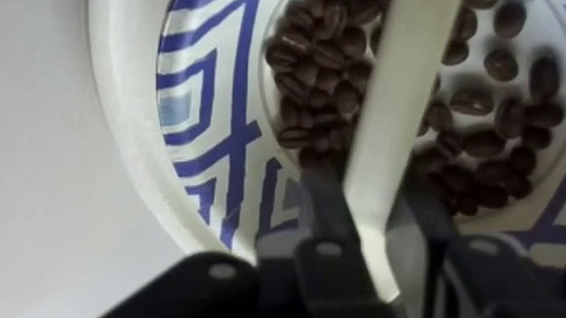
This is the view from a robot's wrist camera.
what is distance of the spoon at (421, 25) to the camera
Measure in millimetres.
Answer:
Roughly 141 millimeters.
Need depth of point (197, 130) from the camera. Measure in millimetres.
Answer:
Roughly 232 millimeters.
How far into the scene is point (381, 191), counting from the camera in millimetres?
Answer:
Roughly 161 millimeters.
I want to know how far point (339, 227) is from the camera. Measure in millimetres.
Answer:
Roughly 141 millimeters.
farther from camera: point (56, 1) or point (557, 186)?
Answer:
Point (56, 1).
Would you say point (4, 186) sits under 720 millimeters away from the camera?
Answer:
Yes.
